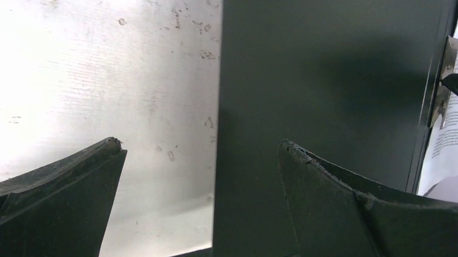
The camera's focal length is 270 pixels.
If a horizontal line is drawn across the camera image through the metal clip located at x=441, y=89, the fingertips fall below it.
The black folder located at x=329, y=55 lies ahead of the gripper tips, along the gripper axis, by 8.0 cm.
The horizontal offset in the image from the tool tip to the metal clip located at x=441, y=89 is 25.2 cm to the right.
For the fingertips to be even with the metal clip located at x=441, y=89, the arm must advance 11.7 cm.
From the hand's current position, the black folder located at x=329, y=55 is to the right.
